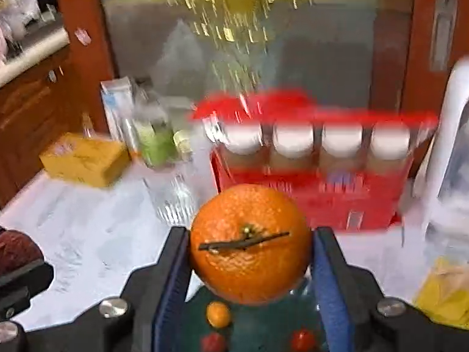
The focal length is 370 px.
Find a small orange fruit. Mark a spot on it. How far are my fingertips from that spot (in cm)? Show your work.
Where the fingertips would meet: at (253, 241), depth ≈ 12.9 cm
Small orange fruit: at (260, 273), depth ≈ 10.4 cm
Forward = object depth − fingertip depth = 10.4 − 12.9 = -2.5 cm
Right of the fingertips ≈ 0.2 cm
Down from the fingertips ≈ 0.3 cm
Straight-line distance = √(forward² + right² + down²) = √((-2.5)² + 0.2² + 0.3²) = 2.5 cm
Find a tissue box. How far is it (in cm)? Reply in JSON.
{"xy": [84, 160], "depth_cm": 71.4}
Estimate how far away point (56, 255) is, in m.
0.565
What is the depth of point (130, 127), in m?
0.733
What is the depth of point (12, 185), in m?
1.371
